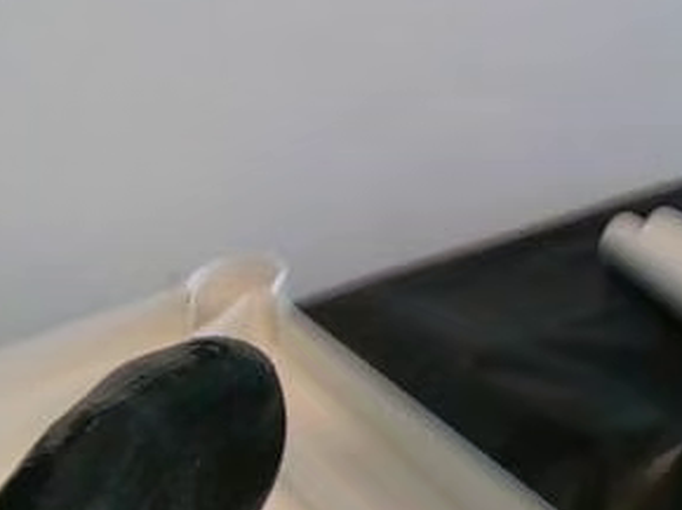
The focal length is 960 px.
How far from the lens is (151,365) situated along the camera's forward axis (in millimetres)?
88

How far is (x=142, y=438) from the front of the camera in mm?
75

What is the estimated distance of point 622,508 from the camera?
0.385 meters

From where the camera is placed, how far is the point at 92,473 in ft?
0.229

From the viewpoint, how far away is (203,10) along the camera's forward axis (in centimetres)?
60.0
